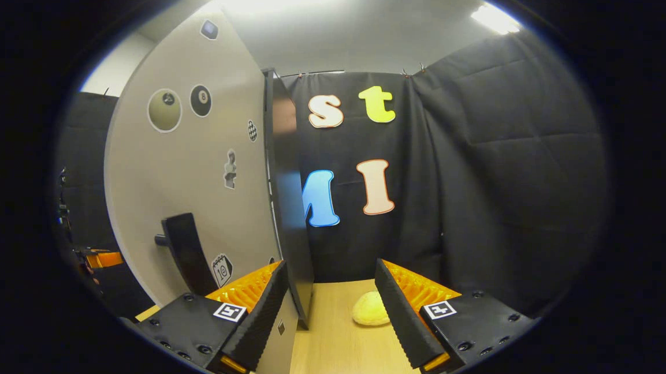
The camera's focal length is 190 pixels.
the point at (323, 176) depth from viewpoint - 87cm.
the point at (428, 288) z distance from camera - 9cm.
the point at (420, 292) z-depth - 9cm.
